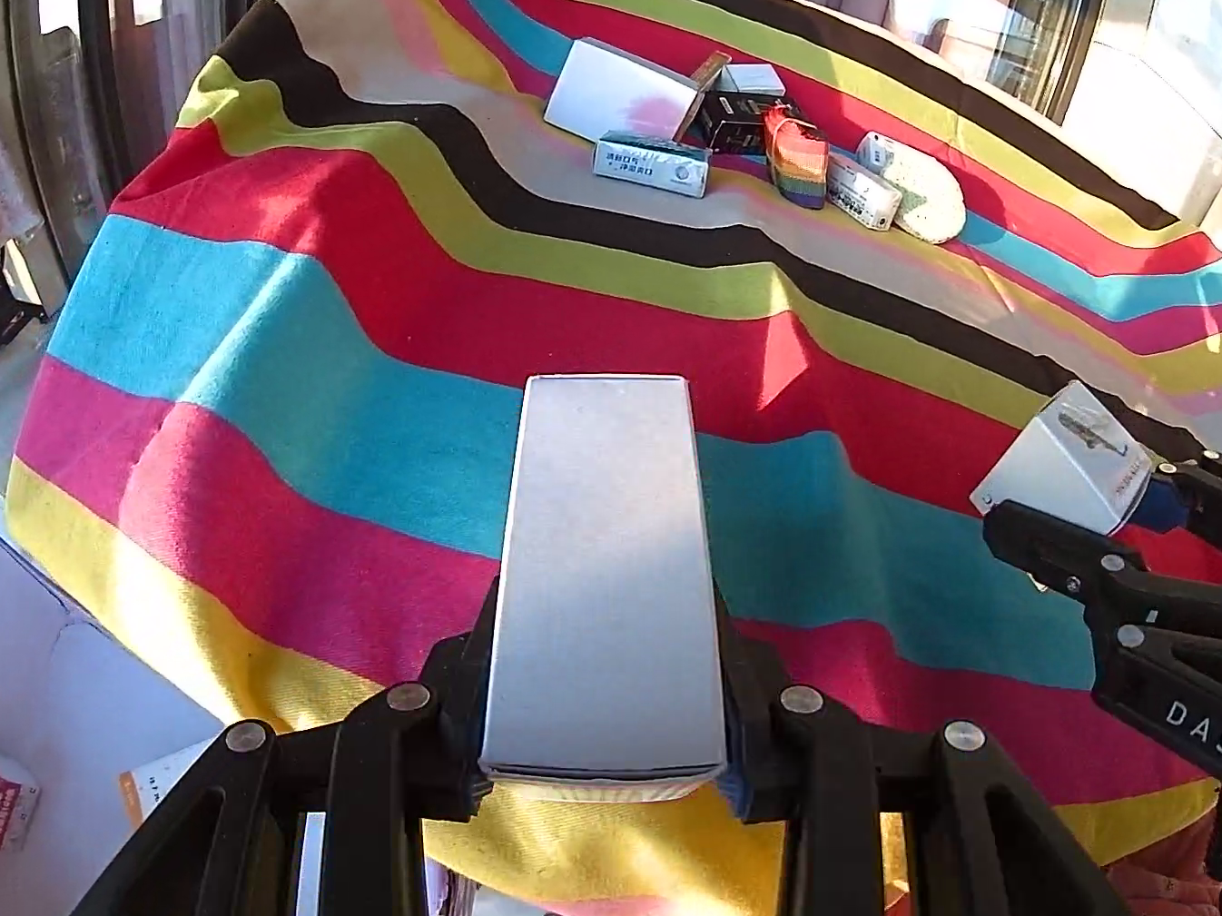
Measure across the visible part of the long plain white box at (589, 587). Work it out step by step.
Real size ≈ 3.5 cm
Edge pixels: (499, 587), (712, 587)
Size in pixels = 712 - 499 = 213 px
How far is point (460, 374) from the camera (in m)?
0.186
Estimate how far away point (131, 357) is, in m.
0.142
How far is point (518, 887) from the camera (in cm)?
9.4
